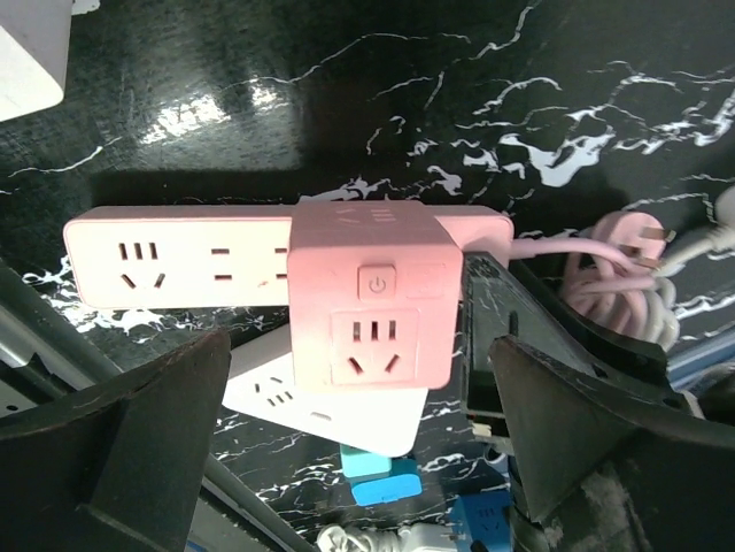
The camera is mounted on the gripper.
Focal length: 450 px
I need the image direction: is the white triangular socket @ [333, 403] up or down from the pink cube plug @ [372, 301] in this shot?
=> down
With the camera as the reference point, is the pink cube plug @ [372, 301] closer or farther than the white triangular socket @ [333, 403]?
=> closer
If the robot's other arm moved the white triangular socket @ [333, 403] into line with this gripper, toward which side of the image would it move it?
=> right
